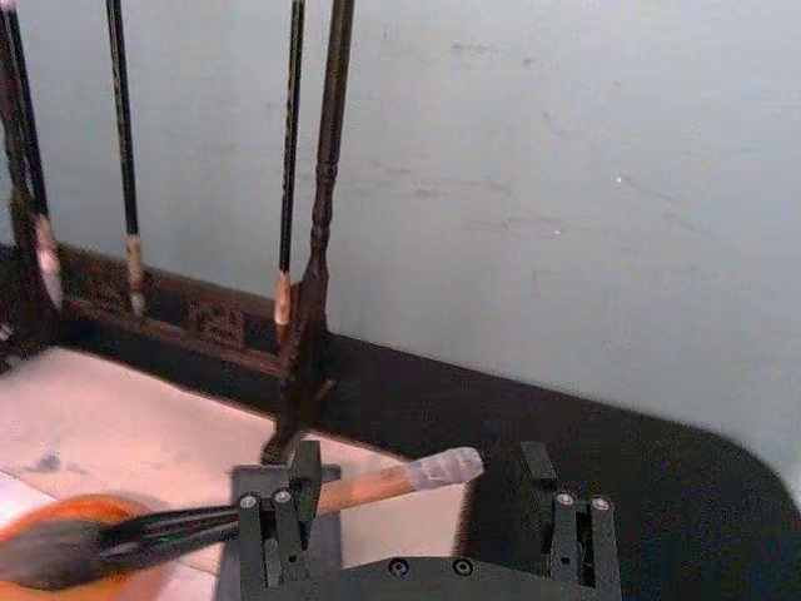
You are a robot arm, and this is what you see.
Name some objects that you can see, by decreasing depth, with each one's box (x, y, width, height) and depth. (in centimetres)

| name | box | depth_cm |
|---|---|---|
| dark wooden brush stand | [0, 0, 354, 462] | 38.6 |
| calligraphy brush | [0, 1, 63, 307] | 37.6 |
| calligraphy brush | [106, 0, 39, 316] | 35.3 |
| calligraphy brush | [274, 0, 30, 347] | 32.1 |
| calligraphy brush | [0, 447, 484, 144] | 21.8 |

